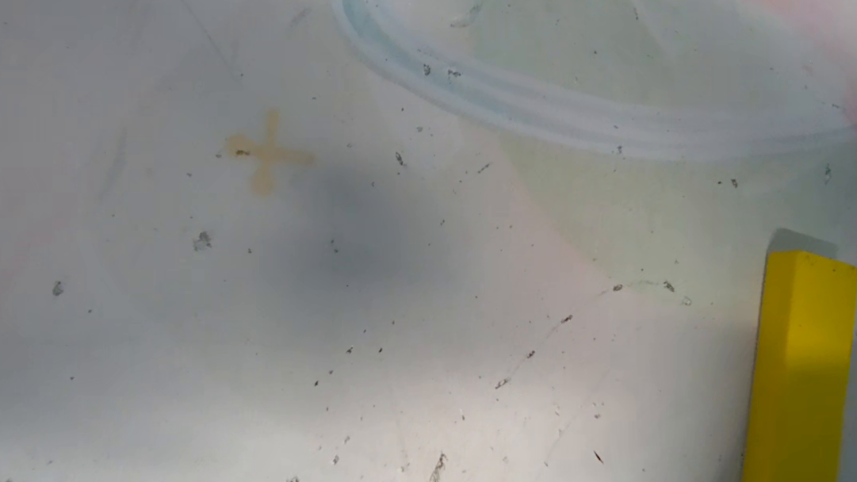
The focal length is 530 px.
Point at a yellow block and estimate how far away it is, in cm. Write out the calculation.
Location: (803, 353)
Opposite edges: (752, 382), (845, 392)
Size in the image = √((845 − 752)² + (392 − 382)²) = 94 px
True size ≈ 3.3 cm
Distance = focal length × true size / size in the image = 530 × 3.3 / 94 = 18.6 cm
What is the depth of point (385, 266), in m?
0.166
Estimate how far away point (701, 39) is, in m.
0.202
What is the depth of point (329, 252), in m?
0.161
